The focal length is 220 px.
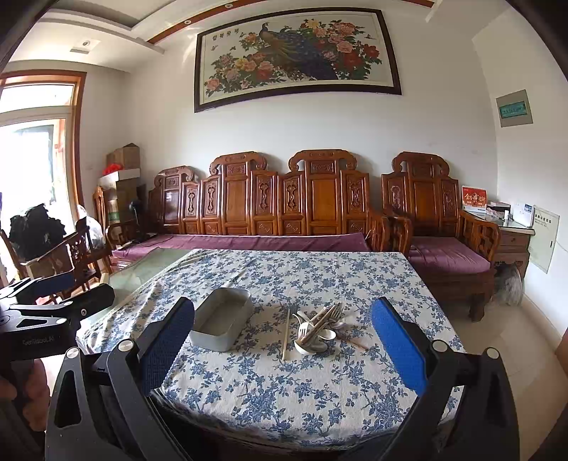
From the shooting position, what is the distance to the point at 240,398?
330 millimetres

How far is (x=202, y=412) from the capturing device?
303mm

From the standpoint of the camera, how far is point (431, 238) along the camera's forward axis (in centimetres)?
133.3

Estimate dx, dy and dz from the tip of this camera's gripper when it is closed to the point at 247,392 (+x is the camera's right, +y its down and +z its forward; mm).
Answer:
(-68, 261, 216)

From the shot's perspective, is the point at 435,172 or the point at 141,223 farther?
the point at 141,223

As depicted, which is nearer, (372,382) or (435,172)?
(372,382)

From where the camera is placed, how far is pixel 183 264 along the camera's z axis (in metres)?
0.948

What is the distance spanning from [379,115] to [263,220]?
1278 mm

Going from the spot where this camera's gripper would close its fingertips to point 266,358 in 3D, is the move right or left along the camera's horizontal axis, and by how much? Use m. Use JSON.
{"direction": "left", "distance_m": 0.036}

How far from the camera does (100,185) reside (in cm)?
169.1

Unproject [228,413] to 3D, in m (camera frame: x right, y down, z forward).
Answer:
(-0.099, 0.317, 0.295)

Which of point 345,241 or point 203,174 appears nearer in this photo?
point 345,241

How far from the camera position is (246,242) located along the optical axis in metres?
1.546

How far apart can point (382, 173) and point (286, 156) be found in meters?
0.779

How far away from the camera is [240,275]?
84.4cm

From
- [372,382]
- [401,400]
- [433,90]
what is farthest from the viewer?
[433,90]

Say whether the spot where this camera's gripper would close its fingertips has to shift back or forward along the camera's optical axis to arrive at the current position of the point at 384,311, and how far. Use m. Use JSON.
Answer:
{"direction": "back", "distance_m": 0.032}

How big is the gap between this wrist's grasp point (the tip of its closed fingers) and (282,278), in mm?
676

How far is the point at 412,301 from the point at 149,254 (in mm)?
1298

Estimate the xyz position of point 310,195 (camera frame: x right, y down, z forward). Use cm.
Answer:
(21.4, -33.4, 163.3)

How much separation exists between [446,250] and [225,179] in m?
1.762

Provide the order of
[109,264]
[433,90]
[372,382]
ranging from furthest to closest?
[109,264], [433,90], [372,382]

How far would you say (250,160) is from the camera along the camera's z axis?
1.703 meters

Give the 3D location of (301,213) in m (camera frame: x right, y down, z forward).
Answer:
(0.147, -0.199, 1.656)

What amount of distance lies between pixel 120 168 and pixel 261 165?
1534mm

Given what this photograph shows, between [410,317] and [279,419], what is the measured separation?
43.7 centimetres

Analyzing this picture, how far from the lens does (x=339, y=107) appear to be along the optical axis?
1460mm
